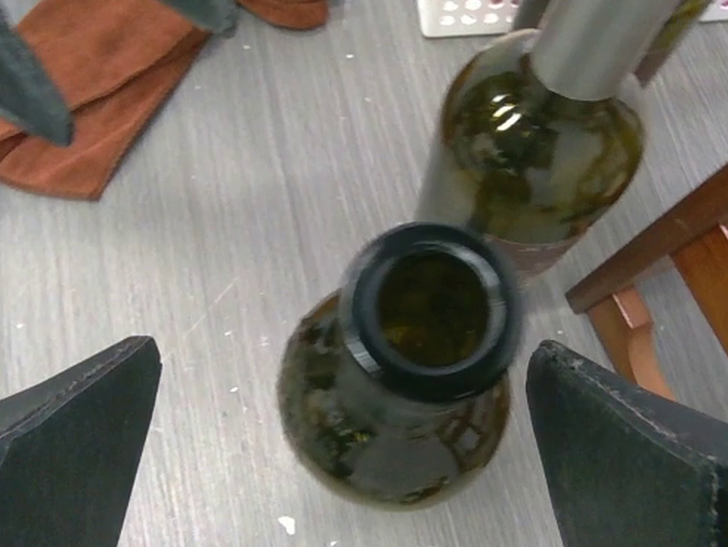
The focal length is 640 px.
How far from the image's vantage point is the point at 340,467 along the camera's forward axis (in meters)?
0.185

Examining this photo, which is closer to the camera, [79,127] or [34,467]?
[34,467]

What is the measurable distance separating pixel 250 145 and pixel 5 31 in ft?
0.813

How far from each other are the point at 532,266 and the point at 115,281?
262 millimetres

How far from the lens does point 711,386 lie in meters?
0.384

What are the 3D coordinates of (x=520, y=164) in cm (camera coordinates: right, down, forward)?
(5.1, -3.5, 20.9)

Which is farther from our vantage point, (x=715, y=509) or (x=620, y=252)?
(x=620, y=252)

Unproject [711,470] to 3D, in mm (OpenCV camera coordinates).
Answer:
(41, 23, 75)

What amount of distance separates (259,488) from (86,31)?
325 millimetres

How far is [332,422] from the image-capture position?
179 mm

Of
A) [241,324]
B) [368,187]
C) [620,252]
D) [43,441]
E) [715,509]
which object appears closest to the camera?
[715,509]

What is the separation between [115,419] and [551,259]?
191 mm

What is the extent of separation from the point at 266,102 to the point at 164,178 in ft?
0.282

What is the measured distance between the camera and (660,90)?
442 mm

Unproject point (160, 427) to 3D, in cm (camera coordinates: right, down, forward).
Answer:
(-12.1, 9.1, 37.4)

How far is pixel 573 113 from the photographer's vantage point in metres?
0.191

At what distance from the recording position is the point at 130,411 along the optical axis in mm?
132

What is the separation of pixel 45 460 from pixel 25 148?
380mm

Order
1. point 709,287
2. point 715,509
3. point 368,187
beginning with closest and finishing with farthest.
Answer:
point 715,509 → point 709,287 → point 368,187

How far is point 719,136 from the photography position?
17.02 inches

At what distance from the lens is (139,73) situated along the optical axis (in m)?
0.425

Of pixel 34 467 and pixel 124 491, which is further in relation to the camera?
pixel 124 491

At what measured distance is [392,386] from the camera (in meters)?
0.097
